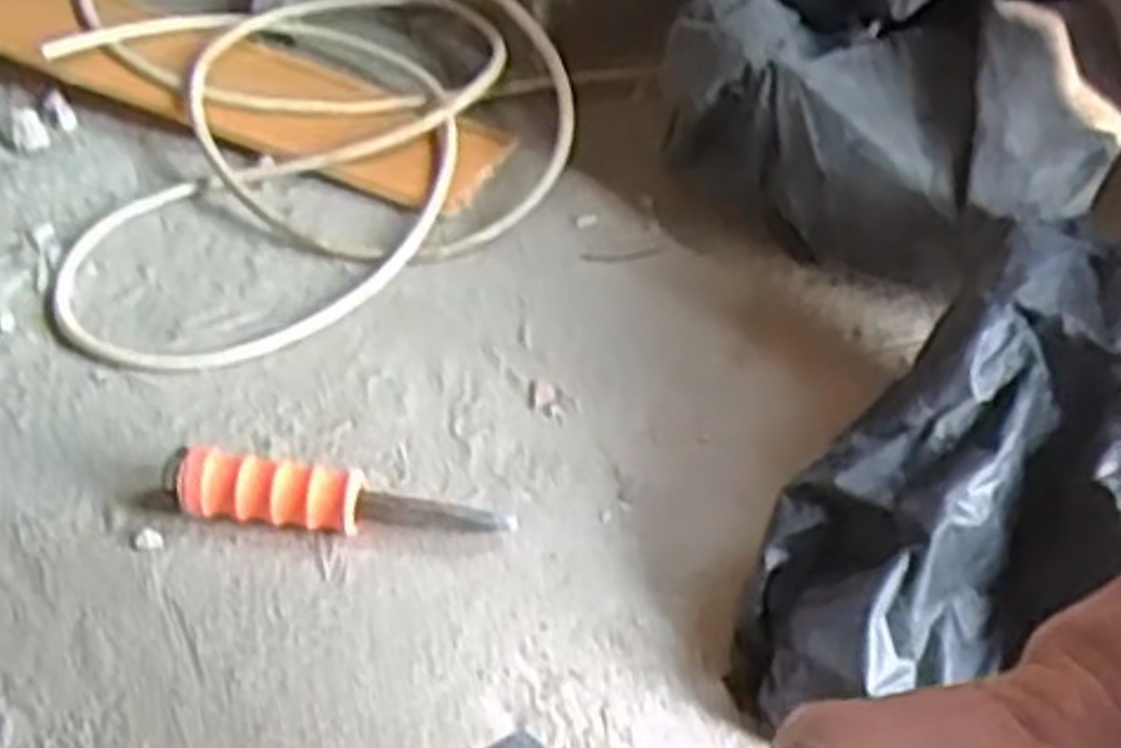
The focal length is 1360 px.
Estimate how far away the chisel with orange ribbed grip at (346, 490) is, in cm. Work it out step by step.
Edges: (164, 477), (511, 528)
True span ~ 17.8 cm
Span in the image = sqrt((511 - 164)**2 + (528 - 477)**2) = 351 px
Distance = focal length * true span / span in the image = 1360 * 17.8 / 351 = 69.0 cm
